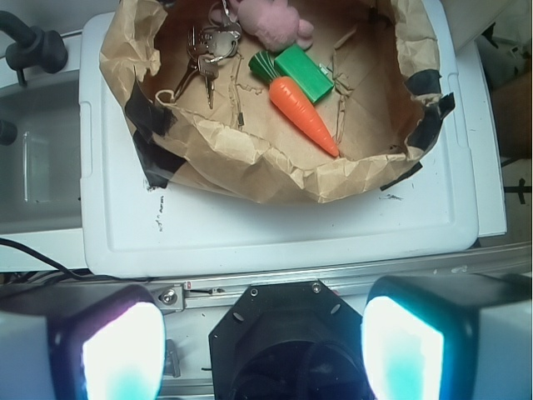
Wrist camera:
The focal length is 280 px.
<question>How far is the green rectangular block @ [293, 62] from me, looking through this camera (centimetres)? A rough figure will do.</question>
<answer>Around 28 centimetres.</answer>
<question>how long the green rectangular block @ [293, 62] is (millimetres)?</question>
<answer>It measures roughly 64 millimetres.</answer>
